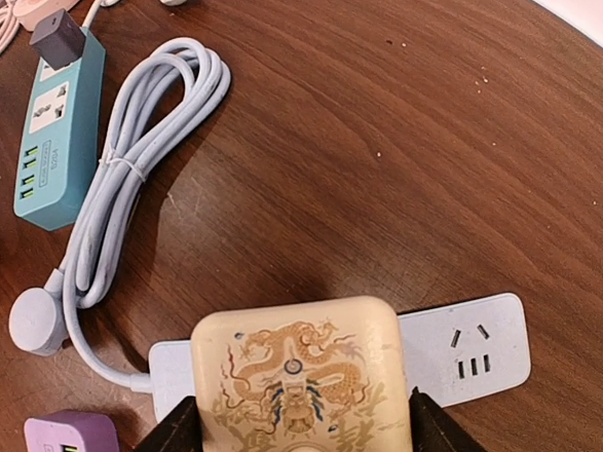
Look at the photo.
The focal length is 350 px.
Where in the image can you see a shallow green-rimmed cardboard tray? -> not found
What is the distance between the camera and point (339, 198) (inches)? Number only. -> 7.3
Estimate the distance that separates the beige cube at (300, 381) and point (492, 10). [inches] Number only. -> 12.0
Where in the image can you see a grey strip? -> (469, 351)
